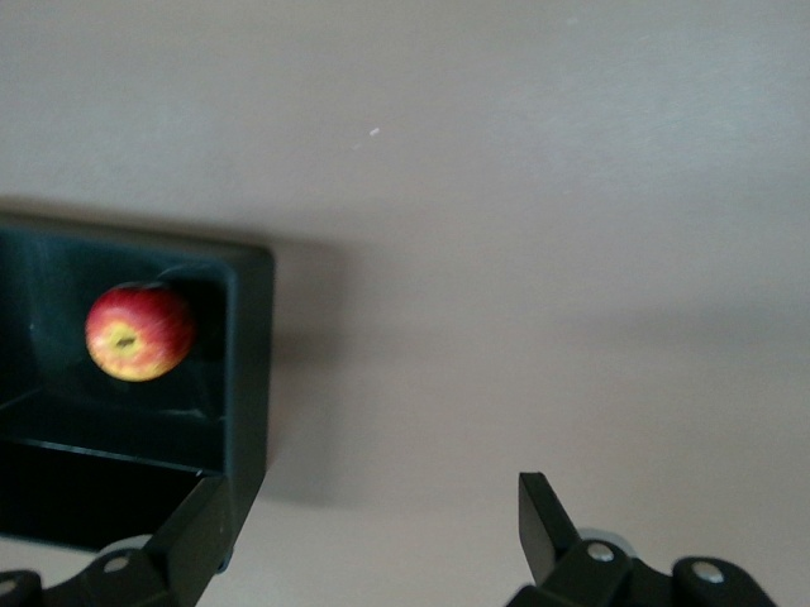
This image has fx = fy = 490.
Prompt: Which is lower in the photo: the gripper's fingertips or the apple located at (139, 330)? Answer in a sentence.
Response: The gripper's fingertips are lower in the photo.

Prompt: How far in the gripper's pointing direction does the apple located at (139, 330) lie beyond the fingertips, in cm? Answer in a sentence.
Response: Along the gripper's pointing direction, the apple located at (139, 330) lies ahead of the fingertips by 20.0 centimetres.

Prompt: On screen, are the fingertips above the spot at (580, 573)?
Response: Yes.

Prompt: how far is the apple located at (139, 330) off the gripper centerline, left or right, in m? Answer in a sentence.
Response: The horizontal offset in the image from the tool tip to the apple located at (139, 330) is 0.185 metres left.

